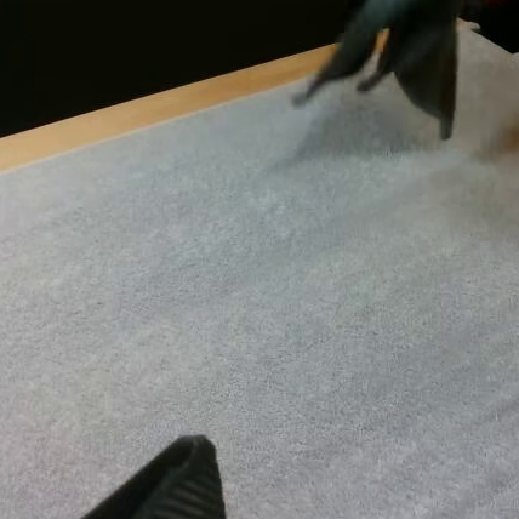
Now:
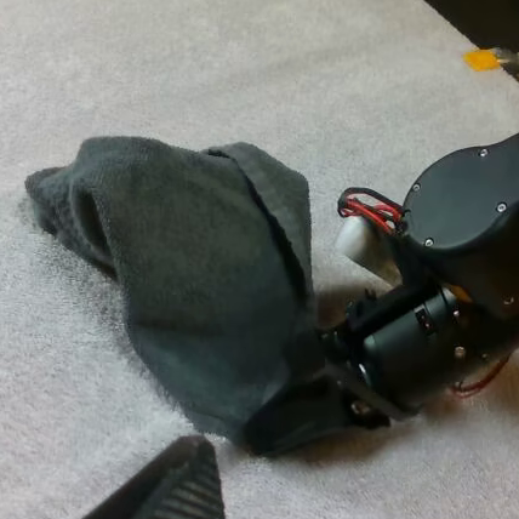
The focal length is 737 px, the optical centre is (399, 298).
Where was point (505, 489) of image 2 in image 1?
out of view
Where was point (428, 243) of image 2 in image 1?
moved
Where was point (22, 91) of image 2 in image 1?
[231, 234]
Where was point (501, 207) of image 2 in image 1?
moved
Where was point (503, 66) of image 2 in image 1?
out of view
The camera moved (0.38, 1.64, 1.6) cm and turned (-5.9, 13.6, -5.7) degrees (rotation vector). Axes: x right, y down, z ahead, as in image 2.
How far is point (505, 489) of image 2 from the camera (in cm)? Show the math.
Match in image 1: out of view, so can't triangulate
Depth ≈ 45.3 cm
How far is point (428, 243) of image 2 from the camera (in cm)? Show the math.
Match in image 1: it moved, so can't triangulate
Depth ≈ 31.0 cm
